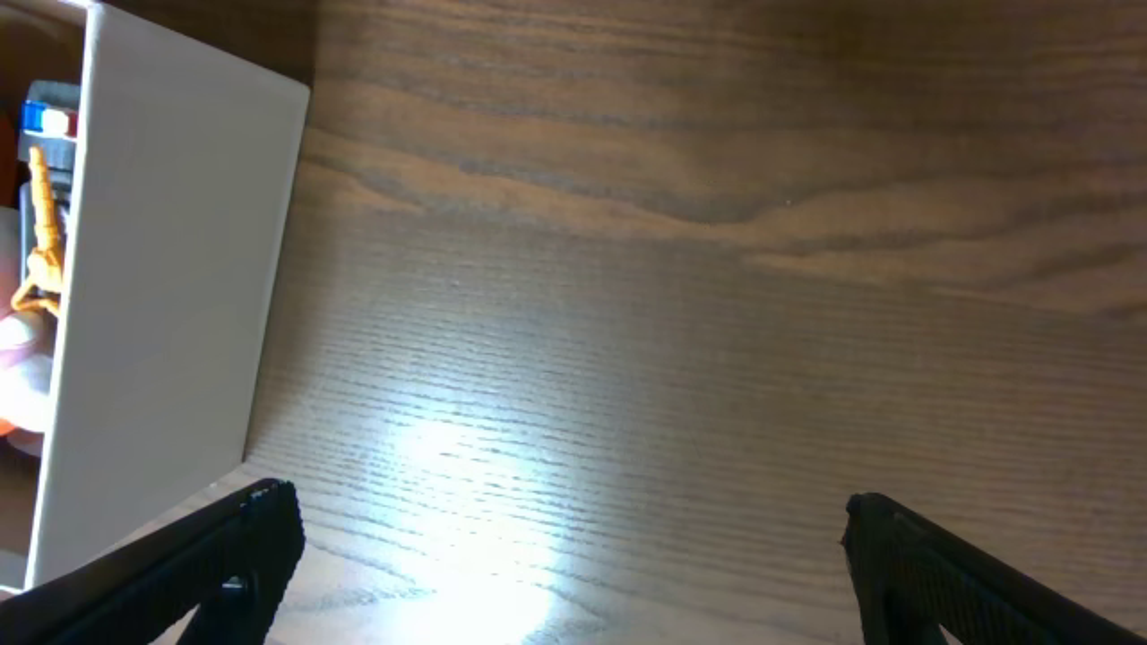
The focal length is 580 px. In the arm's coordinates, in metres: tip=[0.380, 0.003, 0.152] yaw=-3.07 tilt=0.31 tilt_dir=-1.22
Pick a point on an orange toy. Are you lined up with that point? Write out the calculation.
Orange toy: at (45, 260)
Where the gripper would land: (602, 349)
Gap right in the image ≈ -0.195 m
Gap up in the image ≈ 0.040 m
Image right, in the arm's axes = (cos(yaw), sin(yaw)) = (cos(-3.07), sin(-3.07)) = (-0.997, -0.072)
Image up, in the arm's axes = (-sin(yaw), cos(yaw)) = (0.072, -0.997)
Move = gap right * image right + gap up * image up = -0.195 * (-0.997, -0.072) + 0.040 * (0.072, -0.997) = (0.197, -0.026) m
New position = tip + move = (0.380, 0.003) + (0.197, -0.026) = (0.577, -0.023) m
Length of the move = sqrt(0.197^2 + (-0.026)^2) = 0.199 m
Lined up (within 0.02 m)? 0.199 >= 0.02, so no
